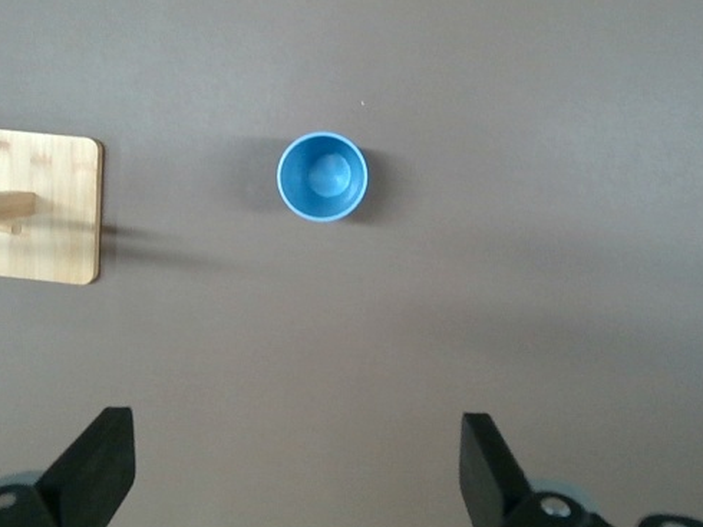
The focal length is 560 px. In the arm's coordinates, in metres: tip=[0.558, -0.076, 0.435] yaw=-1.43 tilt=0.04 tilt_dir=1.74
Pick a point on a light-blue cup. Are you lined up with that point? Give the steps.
Light-blue cup: pixel (320, 168)
Spot straight below the gripper: (341, 254)
Offset right in the picture: about -0.019 m
Offset up in the picture: about 0.092 m
Picture right, in the arm's axes = (cos(yaw), sin(yaw)) = (cos(-1.43), sin(-1.43)) = (0.140, -0.990)
Picture up, in the arm's axes = (-sin(yaw), cos(yaw)) = (0.990, 0.140)
Move = offset right * picture right + offset up * picture up = -0.019 * (0.140, -0.990) + 0.092 * (0.990, 0.140) = (0.088, 0.032) m
Goal = tip + move = (0.558, -0.076) + (0.088, 0.032) = (0.646, -0.044) m
Distance to move = sqrt(0.088^2 + 0.032^2) = 0.094 m
Lined up (within 0.02 m)? 0.094 >= 0.02, so no
